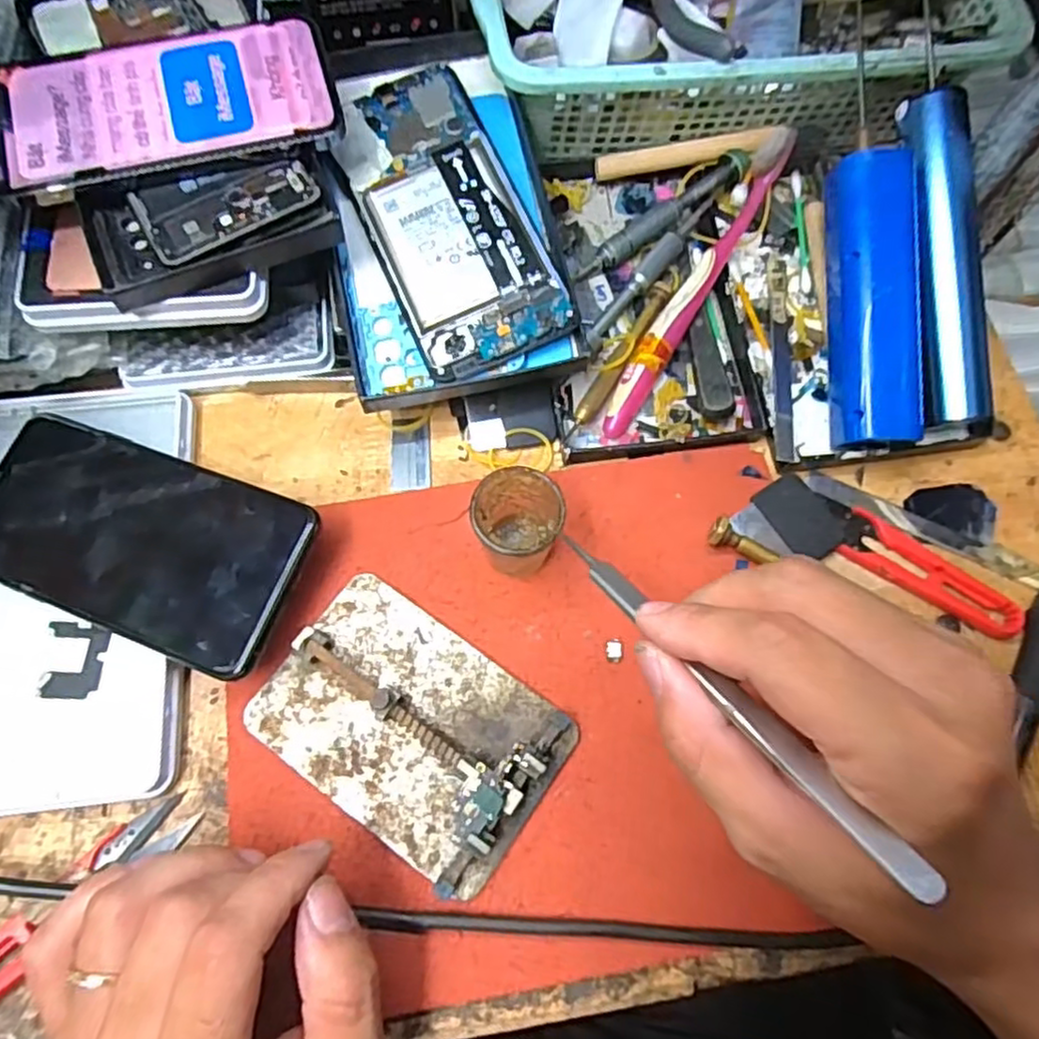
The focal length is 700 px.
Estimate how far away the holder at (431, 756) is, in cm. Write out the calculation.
Edge pixels: (294, 638), (533, 814)
Real size parallel to the image plane ≈ 11.9 cm
Apparent size = √((533 − 294)² + (814 − 638)²) = 297 px
Depth = focal length × real size / apparent size = 700 × 11.9 / 297 = 28.0 cm
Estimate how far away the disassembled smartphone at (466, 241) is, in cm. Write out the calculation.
Edge pixels: (387, 85), (512, 358)
Real size parallel to the image plane ≈ 13.8 cm
Apparent size = √((512 − 387)² + (358 − 85)²) = 300 px
Depth = focal length × real size / apparent size = 700 × 13.8 / 300 = 32.2 cm
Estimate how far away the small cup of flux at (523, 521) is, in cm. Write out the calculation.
Edge pixels: (517, 466), (517, 576)
Real size parallel to the image plane ≈ 4.7 cm
Apparent size = 576 − 466 = 110 px
Depth = focal length × real size / apparent size = 700 × 4.7 / 110 = 29.9 cm
